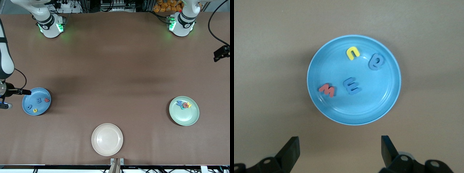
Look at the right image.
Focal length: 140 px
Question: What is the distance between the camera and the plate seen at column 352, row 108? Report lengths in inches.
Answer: 13.0 inches.

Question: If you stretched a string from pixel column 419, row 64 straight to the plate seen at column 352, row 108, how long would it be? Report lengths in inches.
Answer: 6.9 inches.

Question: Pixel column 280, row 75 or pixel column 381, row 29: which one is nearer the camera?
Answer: Pixel column 381, row 29.

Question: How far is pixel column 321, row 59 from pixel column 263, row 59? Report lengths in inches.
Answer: 5.4 inches.

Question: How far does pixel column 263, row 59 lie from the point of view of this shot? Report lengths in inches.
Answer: 12.3 inches.

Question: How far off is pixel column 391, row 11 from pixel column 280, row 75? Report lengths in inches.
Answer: 10.8 inches.

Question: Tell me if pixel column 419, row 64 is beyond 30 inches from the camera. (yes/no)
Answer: No.

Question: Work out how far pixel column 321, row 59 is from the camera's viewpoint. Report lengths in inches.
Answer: 11.5 inches.

